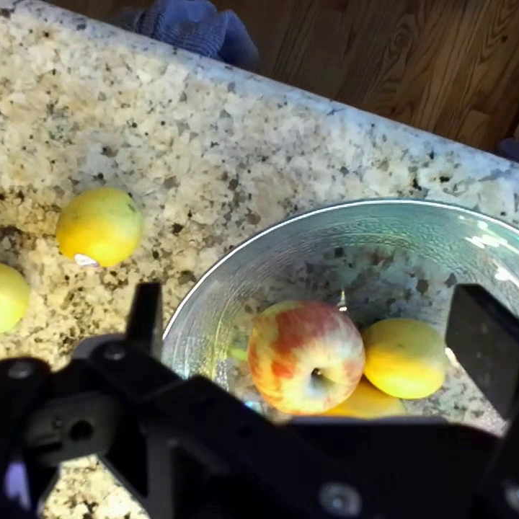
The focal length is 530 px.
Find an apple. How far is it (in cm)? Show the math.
Position in the image: (303, 341)
Edges: (247, 357), (364, 357)
Size in the image = 364 - 247 = 117 px
True size ≈ 8.0 cm
Distance from the camera = focal length * true size / size in the image = 530 * 8.0 / 117 = 36.2 cm
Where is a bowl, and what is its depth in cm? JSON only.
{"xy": [374, 256], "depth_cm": 40.7}
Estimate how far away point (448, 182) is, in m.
0.388
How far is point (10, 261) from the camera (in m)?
0.447
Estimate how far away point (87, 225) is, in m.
0.371
